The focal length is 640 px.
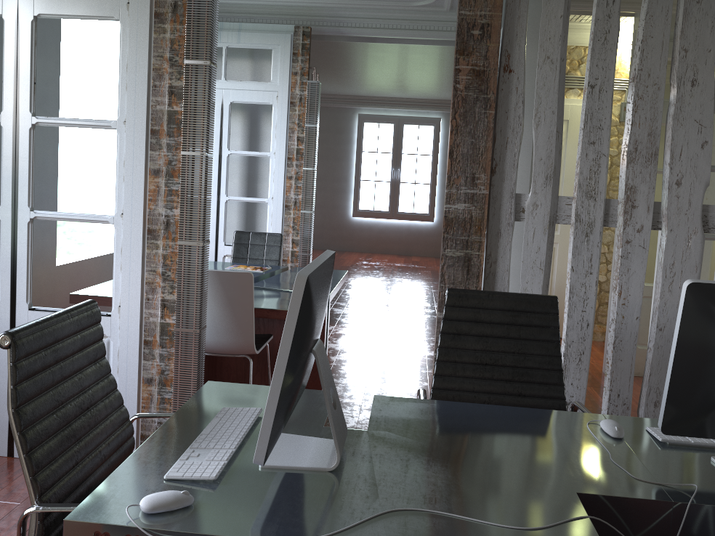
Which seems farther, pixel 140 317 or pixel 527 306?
pixel 140 317

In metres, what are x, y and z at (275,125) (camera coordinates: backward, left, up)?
(-5.90, 0.76, 1.32)

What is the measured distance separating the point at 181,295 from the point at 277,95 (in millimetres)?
3416

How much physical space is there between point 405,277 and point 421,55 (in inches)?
130

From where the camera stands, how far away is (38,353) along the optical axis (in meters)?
1.57

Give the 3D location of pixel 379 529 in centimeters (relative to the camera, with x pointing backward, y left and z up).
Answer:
(-129, -4, -51)

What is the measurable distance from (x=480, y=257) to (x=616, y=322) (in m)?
0.64

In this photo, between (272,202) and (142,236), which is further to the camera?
(272,202)

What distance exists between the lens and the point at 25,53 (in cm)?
287

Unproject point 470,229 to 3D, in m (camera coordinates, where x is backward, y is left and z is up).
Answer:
(-2.68, -0.47, 0.16)

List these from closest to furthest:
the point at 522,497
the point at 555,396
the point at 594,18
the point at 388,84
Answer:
1. the point at 522,497
2. the point at 555,396
3. the point at 594,18
4. the point at 388,84

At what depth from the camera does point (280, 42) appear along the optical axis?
579 cm

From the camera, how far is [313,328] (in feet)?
4.78

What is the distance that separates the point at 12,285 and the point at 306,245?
10.5 ft

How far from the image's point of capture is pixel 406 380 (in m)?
4.67

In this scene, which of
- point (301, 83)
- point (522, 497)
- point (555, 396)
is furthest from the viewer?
point (301, 83)

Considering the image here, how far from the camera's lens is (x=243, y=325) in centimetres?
336

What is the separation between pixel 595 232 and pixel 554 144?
407mm

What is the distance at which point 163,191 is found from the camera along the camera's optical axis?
9.42ft

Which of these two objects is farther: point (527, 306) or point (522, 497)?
point (527, 306)

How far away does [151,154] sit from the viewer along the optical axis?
2854mm

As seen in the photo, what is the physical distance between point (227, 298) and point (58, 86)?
127cm

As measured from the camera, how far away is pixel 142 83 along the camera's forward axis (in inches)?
111
